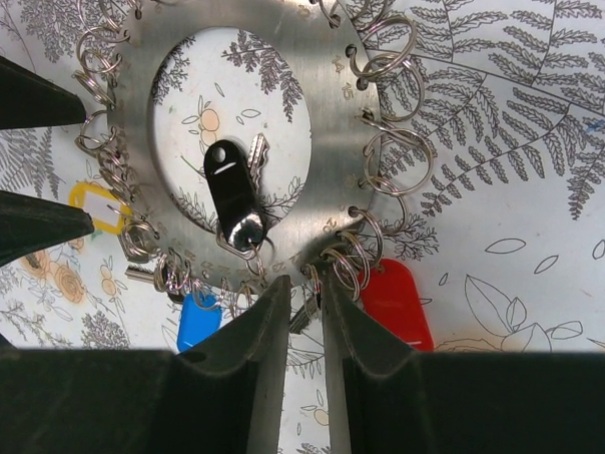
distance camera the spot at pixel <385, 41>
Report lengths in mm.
Maybe 132 millimeters.
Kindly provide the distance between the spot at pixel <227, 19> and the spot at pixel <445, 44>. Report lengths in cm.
Around 8.5 centimeters.
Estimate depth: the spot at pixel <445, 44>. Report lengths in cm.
It's 12.3 centimeters away.
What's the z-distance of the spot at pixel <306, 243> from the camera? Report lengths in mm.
165 millimeters or so.
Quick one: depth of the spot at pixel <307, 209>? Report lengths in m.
It's 0.160 meters away.
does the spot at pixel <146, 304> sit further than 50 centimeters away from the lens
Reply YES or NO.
NO
